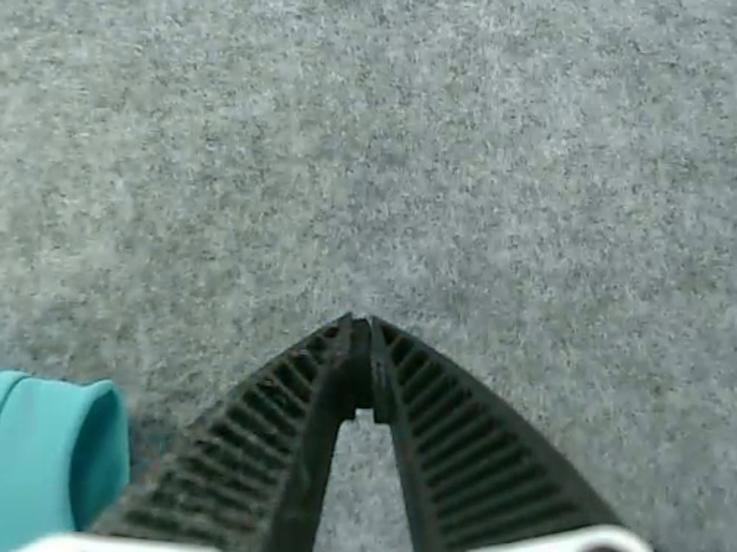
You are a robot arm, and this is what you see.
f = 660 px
(1) How far is the spot at (428,533) from me, looking through this camera?
Solution: About 3.3 inches.
(2) Say the depth of the spot at (308,211).
Solution: About 7.4 inches.
(3) Of the two, the spot at (44,382) and the spot at (643,302), which one is farther back?
Solution: The spot at (643,302).
(4) The spot at (90,296): more than 10 inches from the lens or not?
Solution: No.
(5) How long would a straight line from the spot at (44,382) to the spot at (643,302) be?
Solution: About 6.2 inches.
(6) What depth does the camera see the spot at (490,78) at?
Solution: About 8.0 inches.
